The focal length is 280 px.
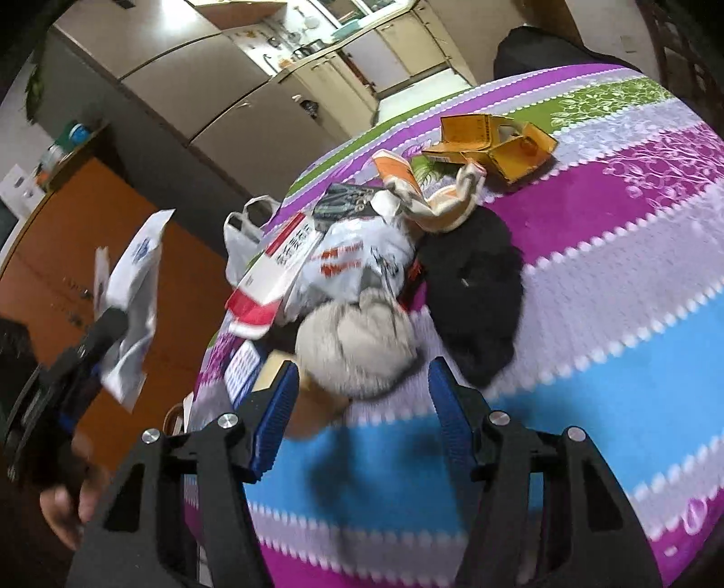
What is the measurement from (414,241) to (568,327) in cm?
9.5

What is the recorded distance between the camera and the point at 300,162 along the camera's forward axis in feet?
3.113

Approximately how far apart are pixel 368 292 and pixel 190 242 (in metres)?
0.914

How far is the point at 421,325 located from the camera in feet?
0.487

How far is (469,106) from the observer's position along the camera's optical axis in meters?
0.249

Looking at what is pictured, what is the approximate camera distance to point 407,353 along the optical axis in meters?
0.129

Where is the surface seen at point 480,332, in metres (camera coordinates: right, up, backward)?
(0.049, -0.014, -0.110)

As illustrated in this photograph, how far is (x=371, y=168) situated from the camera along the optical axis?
0.953 feet

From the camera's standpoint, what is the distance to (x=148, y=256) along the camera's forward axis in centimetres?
14.2

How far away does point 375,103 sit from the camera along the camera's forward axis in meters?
2.162

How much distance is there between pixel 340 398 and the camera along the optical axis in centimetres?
14.6

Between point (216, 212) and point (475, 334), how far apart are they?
0.936 metres

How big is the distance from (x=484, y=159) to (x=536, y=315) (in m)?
0.104

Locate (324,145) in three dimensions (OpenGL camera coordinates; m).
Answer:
(-0.185, 0.678, -1.091)

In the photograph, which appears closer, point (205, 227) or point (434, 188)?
point (434, 188)

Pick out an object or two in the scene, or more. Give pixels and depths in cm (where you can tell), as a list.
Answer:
- black cloth [475,290]: 11.4 cm
- grey crumpled wad [358,344]: 12.8 cm
- white printed bag [358,263]: 14.6 cm
- orange carton [493,145]
- red-white box [281,267]
- crushed orange-white carton [441,212]: 12.7 cm

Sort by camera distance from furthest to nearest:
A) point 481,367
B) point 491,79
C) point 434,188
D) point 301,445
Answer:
1. point 491,79
2. point 434,188
3. point 301,445
4. point 481,367

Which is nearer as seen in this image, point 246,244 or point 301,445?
point 301,445
